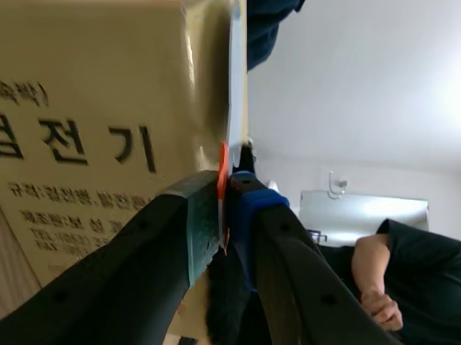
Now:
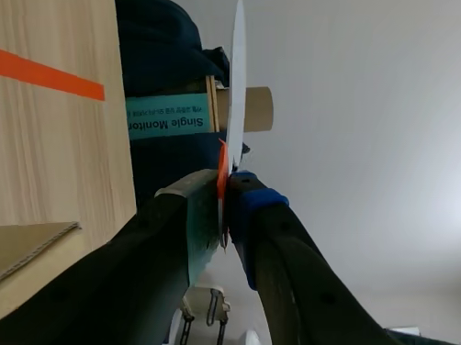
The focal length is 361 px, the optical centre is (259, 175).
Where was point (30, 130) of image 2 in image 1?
out of view
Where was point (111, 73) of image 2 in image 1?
out of view
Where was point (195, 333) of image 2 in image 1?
hidden
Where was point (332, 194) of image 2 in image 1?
[380, 57]
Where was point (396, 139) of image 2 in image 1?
out of view
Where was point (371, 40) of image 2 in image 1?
out of view
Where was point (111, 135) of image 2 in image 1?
out of view
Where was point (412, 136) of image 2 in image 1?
out of view
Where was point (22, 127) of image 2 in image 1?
out of view
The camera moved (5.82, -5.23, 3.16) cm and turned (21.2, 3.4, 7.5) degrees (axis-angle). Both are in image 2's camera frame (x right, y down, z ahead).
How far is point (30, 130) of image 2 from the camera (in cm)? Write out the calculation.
In image 1: out of view, so can't triangulate
Estimated depth ~ 29.5 cm
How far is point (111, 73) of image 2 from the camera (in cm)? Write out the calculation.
In image 1: out of view, so can't triangulate
Estimated depth ~ 45.7 cm
